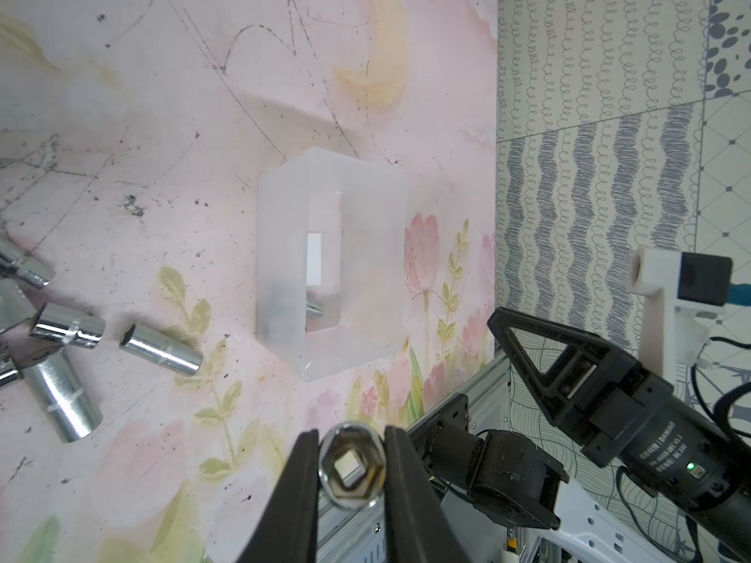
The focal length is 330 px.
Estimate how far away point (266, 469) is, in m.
0.28
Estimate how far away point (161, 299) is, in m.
0.22
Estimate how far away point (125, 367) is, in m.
0.21
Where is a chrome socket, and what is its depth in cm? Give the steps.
Pixel: (145, 342)
Opposite edges: (125, 334), (199, 366)
Size in the image = √((199 − 125)² + (366 − 334)²) = 81 px
Actual size ≈ 4.8 cm
Distance from the camera = focal length × actual size / size in the image = 330 × 4.8 / 81 = 19.6 cm
